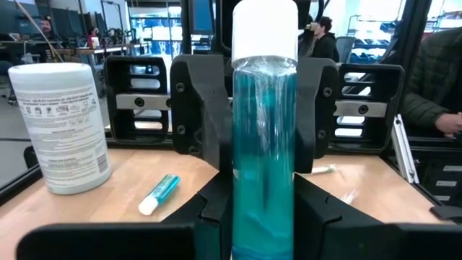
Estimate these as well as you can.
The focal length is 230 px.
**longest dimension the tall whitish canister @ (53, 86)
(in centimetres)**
21.5 centimeters

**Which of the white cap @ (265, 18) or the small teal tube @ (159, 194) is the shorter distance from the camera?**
the white cap

